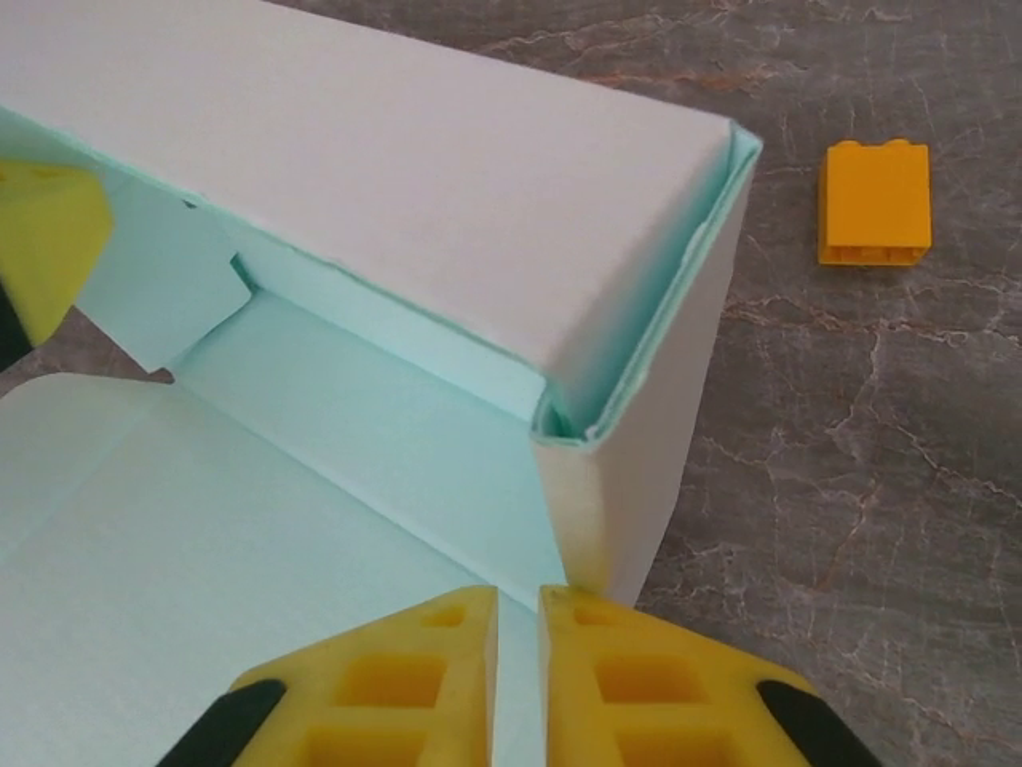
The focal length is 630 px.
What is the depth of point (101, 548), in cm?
17.1
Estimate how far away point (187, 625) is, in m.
0.161
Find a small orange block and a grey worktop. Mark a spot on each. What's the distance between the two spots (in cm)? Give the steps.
Small orange block: pixel (874, 203), depth ≈ 21.0 cm
Grey worktop: pixel (831, 528), depth ≈ 20.3 cm
Gap in the image plane ≈ 11.0 cm
Depth gap = 21.0 - 20.3 = 0.7 cm
Total distance = √(gap in the image plane² + depth gap²) = √(11.0² + 0.7²) = 11.0 cm
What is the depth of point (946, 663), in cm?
18.7
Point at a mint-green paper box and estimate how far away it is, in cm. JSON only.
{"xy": [400, 176], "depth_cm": 7.0}
